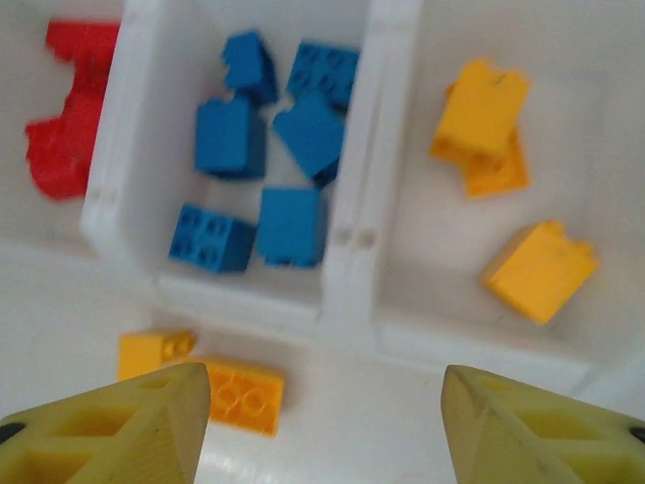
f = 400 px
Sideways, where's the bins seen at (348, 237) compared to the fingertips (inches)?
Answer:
Approximately 0.4 inches right.
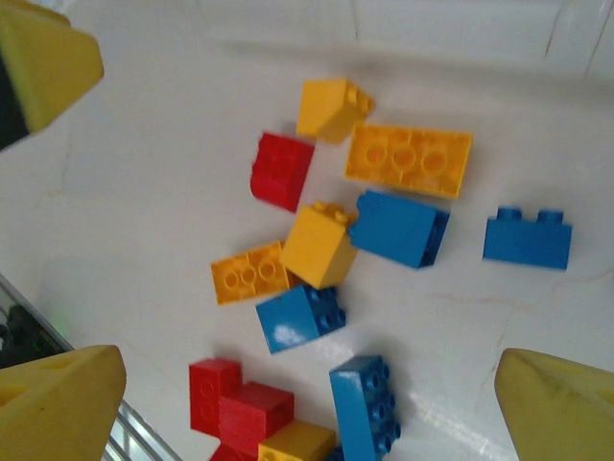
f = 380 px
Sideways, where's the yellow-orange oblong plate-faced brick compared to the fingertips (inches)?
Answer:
Approximately 2.0 inches right.
